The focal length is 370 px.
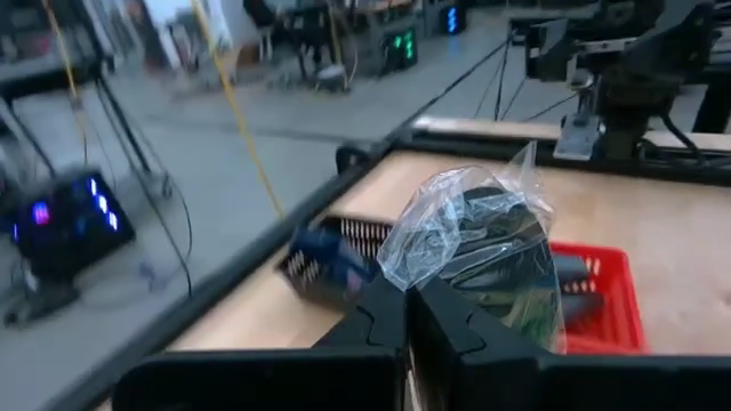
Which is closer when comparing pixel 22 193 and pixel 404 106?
pixel 22 193

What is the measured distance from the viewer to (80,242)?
84.14 inches

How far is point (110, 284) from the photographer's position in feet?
6.52

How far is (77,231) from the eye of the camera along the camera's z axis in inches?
83.52

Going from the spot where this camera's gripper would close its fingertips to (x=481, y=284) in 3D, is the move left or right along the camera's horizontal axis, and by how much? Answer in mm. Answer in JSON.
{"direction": "right", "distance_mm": 21}

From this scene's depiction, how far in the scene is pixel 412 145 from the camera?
0.70 metres

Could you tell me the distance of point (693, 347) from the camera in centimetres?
30.2

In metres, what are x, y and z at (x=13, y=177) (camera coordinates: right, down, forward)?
(-2.097, -0.188, 2.162)

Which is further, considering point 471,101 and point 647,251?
point 471,101

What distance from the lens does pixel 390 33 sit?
16.332ft

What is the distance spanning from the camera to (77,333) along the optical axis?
5.570ft

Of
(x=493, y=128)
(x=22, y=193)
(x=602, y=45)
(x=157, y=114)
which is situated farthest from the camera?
(x=157, y=114)

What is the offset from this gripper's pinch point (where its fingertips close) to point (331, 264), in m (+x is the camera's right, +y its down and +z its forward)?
(-0.050, 0.041, 0.295)

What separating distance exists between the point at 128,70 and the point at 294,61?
2.32 m

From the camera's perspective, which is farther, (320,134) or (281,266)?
(320,134)

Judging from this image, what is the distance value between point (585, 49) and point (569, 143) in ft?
0.86

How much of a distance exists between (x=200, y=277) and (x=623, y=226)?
1.92 m

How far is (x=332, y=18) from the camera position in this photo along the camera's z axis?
15.864 ft

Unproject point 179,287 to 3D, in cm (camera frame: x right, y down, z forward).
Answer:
(-96.8, 39.9, 188.7)

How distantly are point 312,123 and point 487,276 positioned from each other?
3881mm

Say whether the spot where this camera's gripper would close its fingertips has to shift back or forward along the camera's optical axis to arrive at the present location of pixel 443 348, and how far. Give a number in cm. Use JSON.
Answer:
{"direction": "back", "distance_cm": 4.2}

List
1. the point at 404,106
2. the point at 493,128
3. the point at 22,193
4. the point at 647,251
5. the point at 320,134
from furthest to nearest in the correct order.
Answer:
the point at 404,106, the point at 320,134, the point at 22,193, the point at 493,128, the point at 647,251

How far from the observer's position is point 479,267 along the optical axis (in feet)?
0.34

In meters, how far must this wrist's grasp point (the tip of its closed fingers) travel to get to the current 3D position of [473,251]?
0.02

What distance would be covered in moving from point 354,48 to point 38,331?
4574mm

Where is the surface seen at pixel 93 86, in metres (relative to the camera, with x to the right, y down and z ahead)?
(-1.820, -0.814, 2.418)

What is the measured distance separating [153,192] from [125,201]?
207 millimetres
